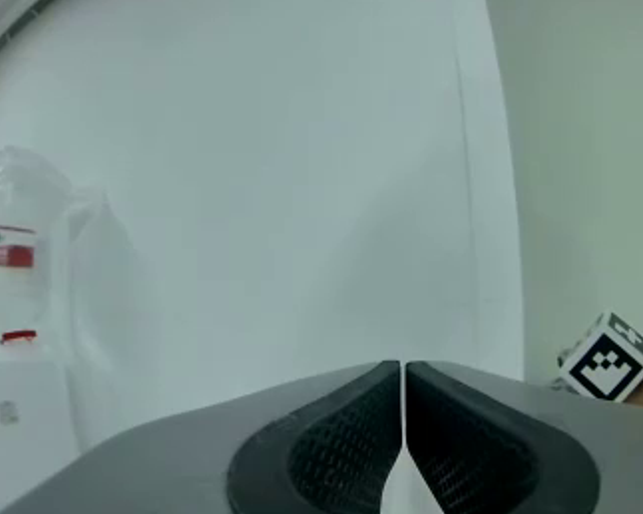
### Tell me how far into the scene the spot at (600, 106) sits, measured from the camera. (in inches) Roughly is fine.
I'd say 21 inches.

### How far away from the viewer does the spot at (136, 283) sit? (in inches) Roughly is fine.
Depth: 31 inches.

### am i right that the spot at (269, 363) is further from camera than the spot at (446, 190)
Yes

### From where this photo was taken, how far away is the spot at (345, 2)? (in inches) Roughly is fine.
Roughly 25 inches from the viewpoint.

### How far does the spot at (600, 106) sit from the spot at (413, 134)? (in inches) Roughly is fine.
approx 23 inches

